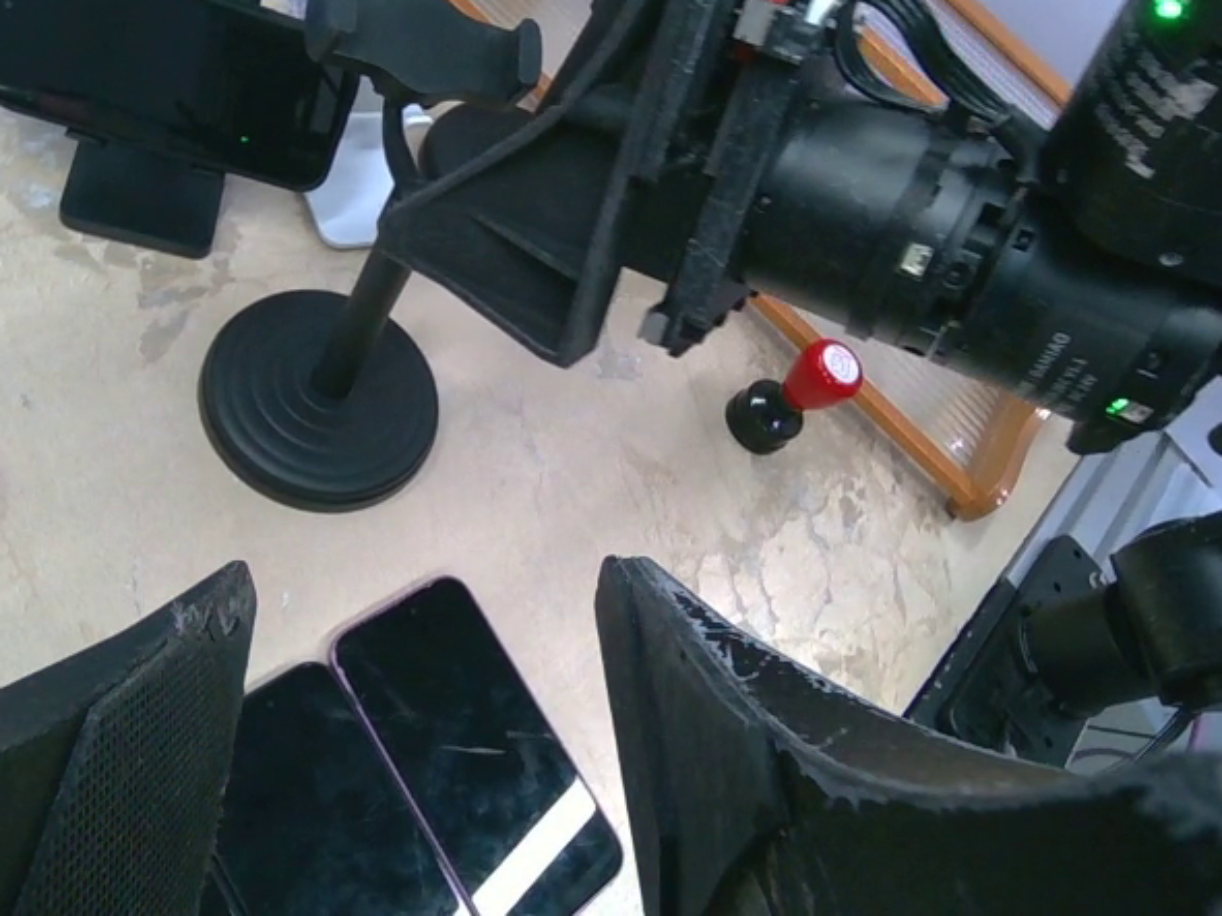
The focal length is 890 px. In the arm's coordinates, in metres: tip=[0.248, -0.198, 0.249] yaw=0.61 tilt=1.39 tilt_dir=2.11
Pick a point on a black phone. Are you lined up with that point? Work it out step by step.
Black phone: at (321, 844)
Spot straight below the gripper: (236, 793)
Error right in the image ≈ 0.033 m
Error up in the image ≈ -0.017 m
Image right, in the arm's axes = (cos(yaw), sin(yaw)) = (cos(0.61), sin(0.61)) = (0.820, 0.573)
Image up, in the arm's axes = (-sin(yaw), cos(yaw)) = (-0.573, 0.820)
Move = error right × image right + error up × image up = 0.033 × (0.820, 0.573) + (-0.017) × (-0.573, 0.820) = (0.037, 0.005) m
Target = tip + move = (0.248, -0.198) + (0.037, 0.005) = (0.285, -0.193) m
Length of the move = √(0.037² + 0.005²) = 0.037 m
Lined up (within 0.02 m)? 0.037 ≥ 0.02, so no
